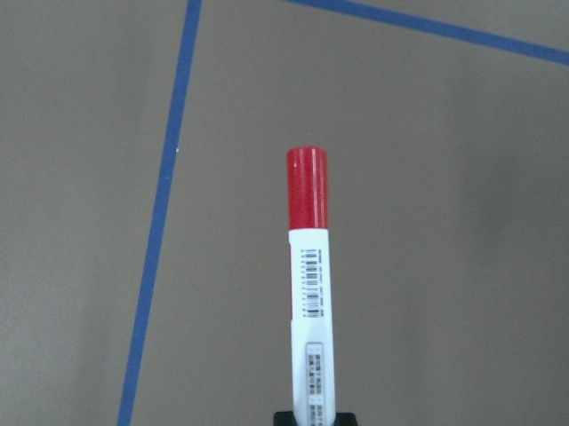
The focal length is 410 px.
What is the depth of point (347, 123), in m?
0.314
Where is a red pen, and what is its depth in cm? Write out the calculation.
Pixel: (309, 283)
Edge pixels: (290, 287), (330, 285)
Apparent span = √((330 − 290)² + (287 − 285)²) = 40 px
Physical span ≈ 1.4 cm
Depth = focal length × physical span / apparent span = 410 × 1.4 / 40 = 14.3 cm
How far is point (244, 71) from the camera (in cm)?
30.7
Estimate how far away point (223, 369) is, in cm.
32.6
